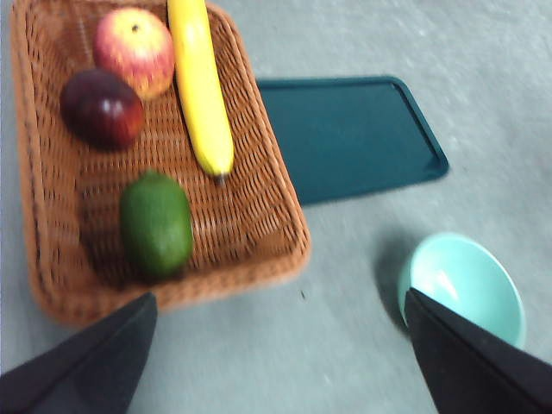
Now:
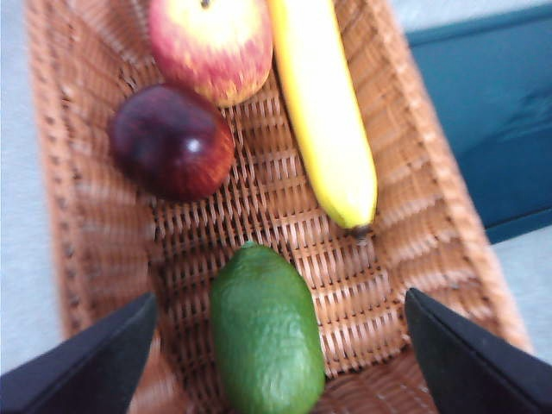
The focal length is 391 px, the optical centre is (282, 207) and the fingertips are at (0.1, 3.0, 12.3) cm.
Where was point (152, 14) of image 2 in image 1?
[97, 31]
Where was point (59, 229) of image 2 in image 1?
[26, 141]
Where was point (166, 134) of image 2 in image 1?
[103, 94]
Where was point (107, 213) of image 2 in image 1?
[53, 144]
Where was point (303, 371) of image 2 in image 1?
[178, 234]
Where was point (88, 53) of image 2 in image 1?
[47, 49]
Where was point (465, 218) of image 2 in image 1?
[279, 168]
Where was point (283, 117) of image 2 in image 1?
[178, 113]
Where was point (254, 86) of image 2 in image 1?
[160, 86]
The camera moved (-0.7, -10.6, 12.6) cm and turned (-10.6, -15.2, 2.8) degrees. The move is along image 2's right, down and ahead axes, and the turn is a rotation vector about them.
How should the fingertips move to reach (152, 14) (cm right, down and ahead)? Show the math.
In image 1: (97, 31)
Lens distortion: small
Without the rotation = (97, 31) rotated by (10.6, 15.2, -2.8) degrees = (191, -36)
Shift in y = -36 - 14 = -50 px
Pixels from centre = -36 - 207 = -243 px
Depth = (focal length * move down - pixels from centre * move ahead) / shift = (391 * (-10.6) - (-243) * 12.6) / (-50) = (-4144.6 - (-3061.8)) / (-50) = -1082.8 / (-50) = 21.7 cm
Right of the camera = (x - centre x) * depth / focal length = (152 - 282) * 21.7 / 391 = -7.2 cm
Down from the camera = (y - centre y) * depth / focal length = (14 - 207) * 21.7 / 391 = -10.7 cm
From the fingertips = (right, down, depth) - fingertips = (-7.2, -10.7, 21.7) - (0.1, 3.0, 12.3) = (-7.3, -13.7, 9.4) cm
Would closing now pinch that exact spot? no
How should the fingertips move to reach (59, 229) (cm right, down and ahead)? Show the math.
In image 1: (26, 141)
Lens distortion: small
Without the rotation = (26, 141) rotated by (10.6, 15.2, -2.8) degrees = (143, 86)
Shift in y = 86 - 229 = -143 px
Pixels from centre = 86 - 207 = -121 px
Depth = (focal length * move down - pixels from centre * move ahead) / shift = (391 * (-10.6) - (-121) * 12.6) / (-143) = (-4144.6 - (-1524.6)) / (-143) = -2620 / (-143) = 18.3 cm
Right of the camera = (x - centre x) * depth / focal length = (59 - 282) * 18.3 / 391 = -10.4 cm
Down from the camera = (y - centre y) * depth / focal length = (229 - 207) * 18.3 / 391 = 1.0 cm
From the fingertips = (right, down, depth) - fingertips = (-10.4, 1.0, 18.3) - (0.1, 3.0, 12.3) = (-10.5, -2.0, 6.0) cm
Would closing now pinch that exact spot? no
